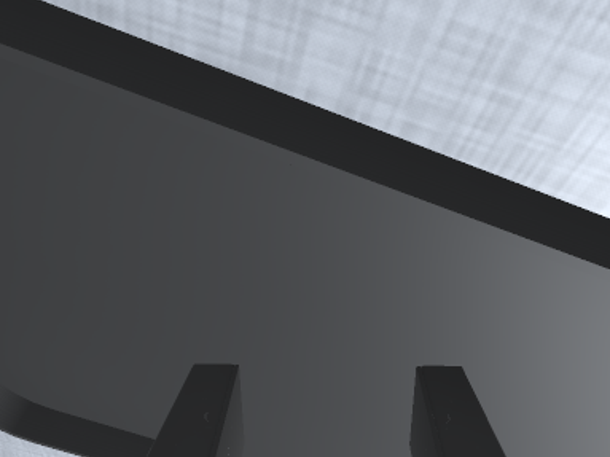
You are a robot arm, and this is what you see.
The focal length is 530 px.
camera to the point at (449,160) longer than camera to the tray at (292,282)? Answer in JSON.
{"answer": false}
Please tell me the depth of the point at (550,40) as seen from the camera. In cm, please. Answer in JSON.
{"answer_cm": 9}
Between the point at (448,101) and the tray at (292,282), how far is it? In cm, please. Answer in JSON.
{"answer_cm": 6}
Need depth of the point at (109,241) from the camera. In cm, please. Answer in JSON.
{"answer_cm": 14}
